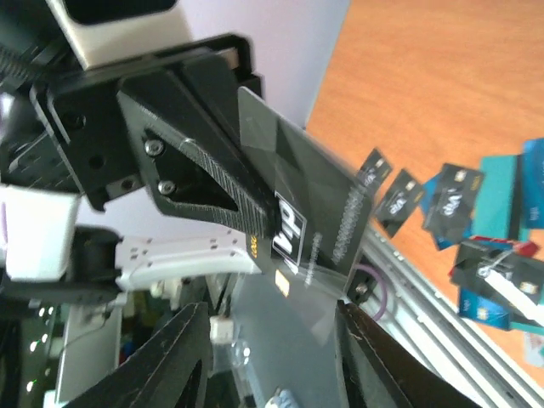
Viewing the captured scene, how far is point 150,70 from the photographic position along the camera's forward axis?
0.128 m

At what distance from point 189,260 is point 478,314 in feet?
1.130

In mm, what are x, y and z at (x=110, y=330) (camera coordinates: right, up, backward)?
(-430, -349, -899)

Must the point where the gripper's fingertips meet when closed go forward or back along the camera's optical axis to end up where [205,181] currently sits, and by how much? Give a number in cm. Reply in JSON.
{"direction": "forward", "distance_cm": 5.6}

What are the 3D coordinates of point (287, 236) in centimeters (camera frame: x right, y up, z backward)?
(0.6, -1.2, -11.7)

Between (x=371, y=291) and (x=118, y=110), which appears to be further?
(x=371, y=291)

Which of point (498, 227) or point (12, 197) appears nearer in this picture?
point (12, 197)

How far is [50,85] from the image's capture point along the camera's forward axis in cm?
12.9

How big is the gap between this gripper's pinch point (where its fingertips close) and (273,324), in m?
0.682

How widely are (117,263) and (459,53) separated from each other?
0.498 metres

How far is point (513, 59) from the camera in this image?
0.338m

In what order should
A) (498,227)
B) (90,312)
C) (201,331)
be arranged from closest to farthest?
1. (201,331)
2. (498,227)
3. (90,312)

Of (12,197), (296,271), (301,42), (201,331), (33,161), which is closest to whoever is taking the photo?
(201,331)

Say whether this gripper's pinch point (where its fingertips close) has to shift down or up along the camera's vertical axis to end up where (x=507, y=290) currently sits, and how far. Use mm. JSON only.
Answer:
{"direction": "down", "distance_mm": 53}

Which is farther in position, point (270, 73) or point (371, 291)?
point (270, 73)

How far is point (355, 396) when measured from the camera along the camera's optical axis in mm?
80

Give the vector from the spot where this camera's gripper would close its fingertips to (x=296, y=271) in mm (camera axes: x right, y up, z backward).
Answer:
(9, 8, -28)

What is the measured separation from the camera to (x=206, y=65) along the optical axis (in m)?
0.136

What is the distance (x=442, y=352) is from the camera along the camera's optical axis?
1.247 feet

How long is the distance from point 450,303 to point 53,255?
441 mm

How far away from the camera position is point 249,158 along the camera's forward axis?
0.112 meters

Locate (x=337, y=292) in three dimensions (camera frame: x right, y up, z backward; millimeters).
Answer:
(22, -29, -107)

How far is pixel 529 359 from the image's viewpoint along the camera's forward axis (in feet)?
1.000

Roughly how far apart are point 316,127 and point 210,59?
53.4cm

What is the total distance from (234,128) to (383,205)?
0.403m

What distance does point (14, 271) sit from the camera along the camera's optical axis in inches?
14.18

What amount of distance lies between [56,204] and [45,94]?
18.9 centimetres
